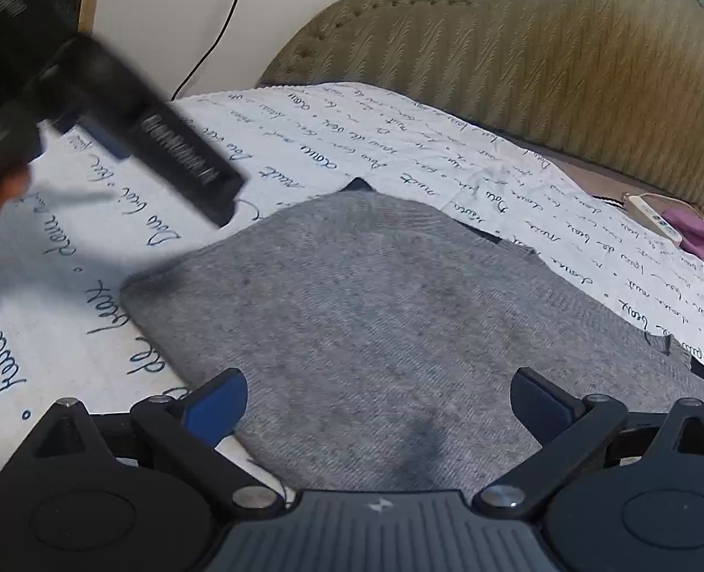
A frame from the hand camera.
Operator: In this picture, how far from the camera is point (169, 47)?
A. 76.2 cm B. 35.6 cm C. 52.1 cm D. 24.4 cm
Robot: A.
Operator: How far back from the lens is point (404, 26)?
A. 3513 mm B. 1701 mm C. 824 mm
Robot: C.
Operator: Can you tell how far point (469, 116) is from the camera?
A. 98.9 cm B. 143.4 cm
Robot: A.
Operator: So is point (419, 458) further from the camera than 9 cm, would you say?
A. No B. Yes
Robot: B.
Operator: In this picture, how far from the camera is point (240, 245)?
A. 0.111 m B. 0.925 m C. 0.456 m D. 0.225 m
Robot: D.
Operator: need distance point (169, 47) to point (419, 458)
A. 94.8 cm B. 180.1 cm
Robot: A.
